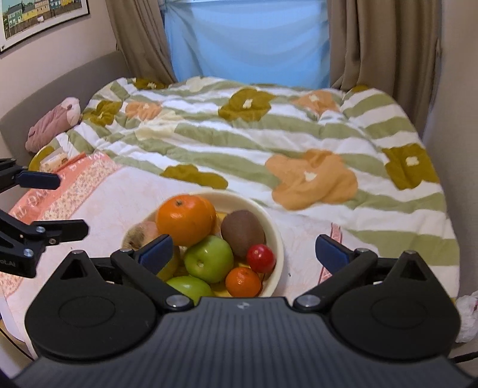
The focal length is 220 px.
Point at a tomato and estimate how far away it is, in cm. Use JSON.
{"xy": [261, 259], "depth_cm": 21.9}
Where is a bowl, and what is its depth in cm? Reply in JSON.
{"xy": [224, 201], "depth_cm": 31.0}
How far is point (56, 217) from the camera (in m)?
0.355
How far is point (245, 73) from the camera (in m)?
1.371
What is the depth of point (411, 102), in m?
0.911
